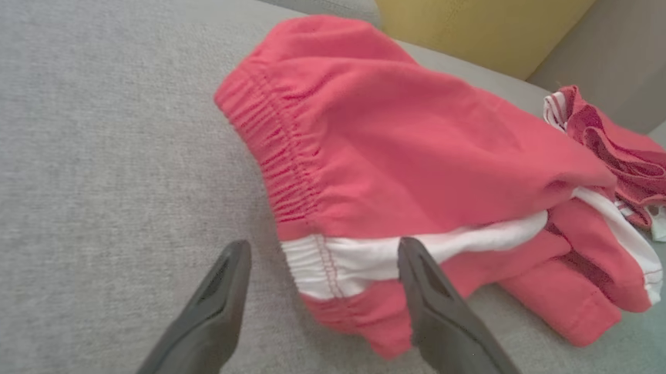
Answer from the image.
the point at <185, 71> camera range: 8.1 in
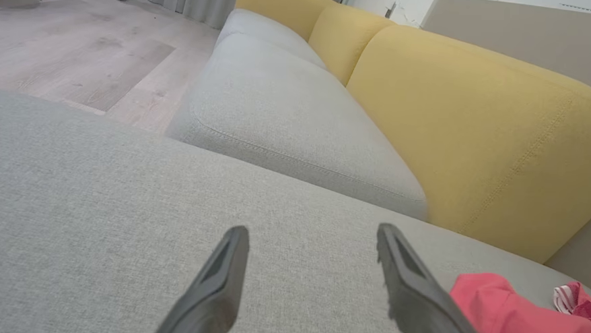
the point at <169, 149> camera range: 15.5 in
